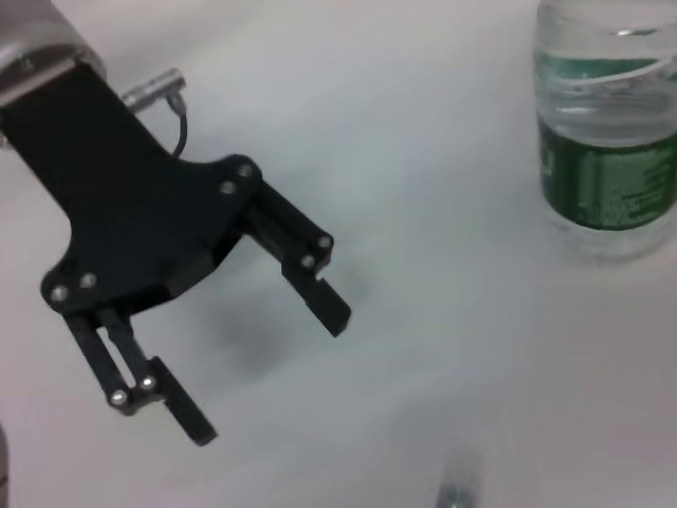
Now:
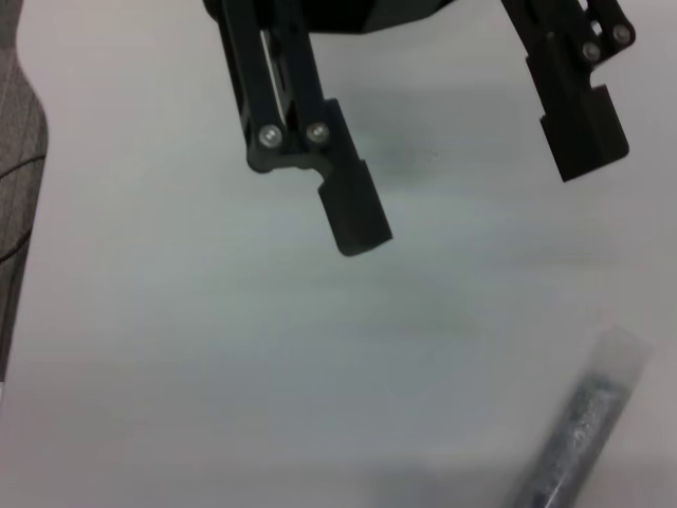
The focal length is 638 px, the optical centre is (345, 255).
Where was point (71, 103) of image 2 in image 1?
[23, 408]
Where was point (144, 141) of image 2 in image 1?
[81, 418]
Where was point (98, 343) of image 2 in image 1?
out of view
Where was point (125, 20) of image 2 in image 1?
[50, 330]
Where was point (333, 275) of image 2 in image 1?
[240, 471]
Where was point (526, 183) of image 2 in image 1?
[361, 346]
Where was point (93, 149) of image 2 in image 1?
[46, 439]
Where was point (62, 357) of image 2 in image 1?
out of view
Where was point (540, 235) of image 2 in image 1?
[380, 382]
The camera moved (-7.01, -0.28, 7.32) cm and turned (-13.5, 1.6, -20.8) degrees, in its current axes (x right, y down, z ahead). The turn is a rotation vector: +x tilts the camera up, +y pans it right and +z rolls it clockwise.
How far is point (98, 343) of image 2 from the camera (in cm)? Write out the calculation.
Match in image 1: out of view, so can't triangulate
Estimated depth: about 22.5 cm
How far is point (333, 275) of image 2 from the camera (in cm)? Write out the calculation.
Match in image 1: (240, 471)
Lens distortion: small
Without the rotation = (240, 471) rotated by (13.5, -1.6, 20.8) degrees = (186, 265)
Parallax in x = 186 - 333 = -147 px
Pixels from centre = 186 - 345 = -159 px
Depth = (focal length * move right - pixels from centre * move ahead) / parallax = (638 * (-7.01) - (-159) * 7.32) / (-147) = (-4472.38 - (-1163.88)) / (-147) = -3308.5 / (-147) = 22.5 cm
